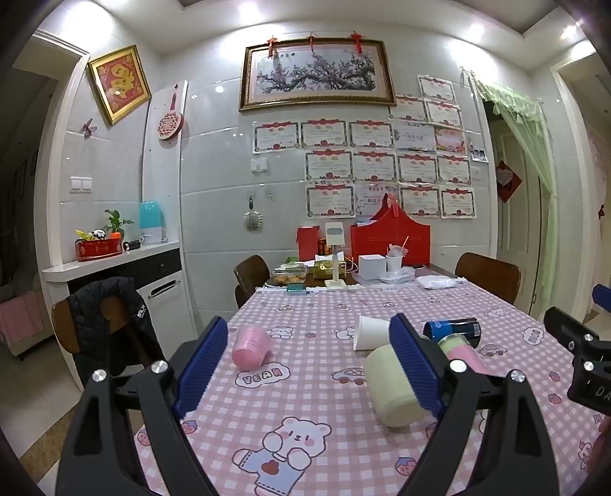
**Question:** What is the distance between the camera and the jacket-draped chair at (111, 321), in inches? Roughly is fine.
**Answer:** 25 in.

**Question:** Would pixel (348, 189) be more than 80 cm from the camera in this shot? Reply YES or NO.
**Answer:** YES.

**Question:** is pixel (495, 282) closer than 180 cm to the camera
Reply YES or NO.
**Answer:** YES.

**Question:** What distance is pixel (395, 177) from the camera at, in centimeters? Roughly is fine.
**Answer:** 126 cm.

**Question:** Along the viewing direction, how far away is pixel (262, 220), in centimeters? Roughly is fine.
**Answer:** 135 cm.

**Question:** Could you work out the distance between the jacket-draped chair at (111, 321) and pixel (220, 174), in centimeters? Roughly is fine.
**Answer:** 104 cm.

